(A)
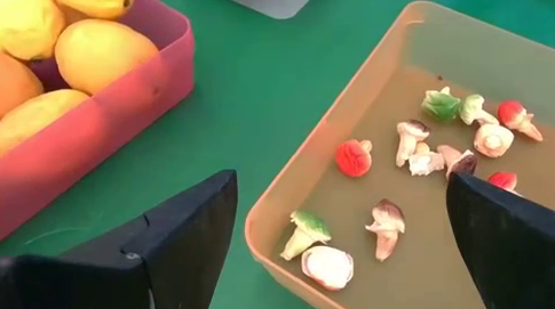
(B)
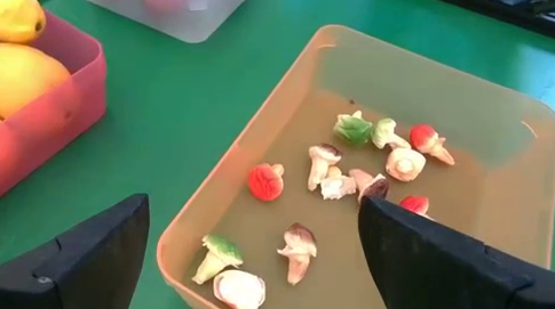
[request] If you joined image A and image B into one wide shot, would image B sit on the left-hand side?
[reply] no
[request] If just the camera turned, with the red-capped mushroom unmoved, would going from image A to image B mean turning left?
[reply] no
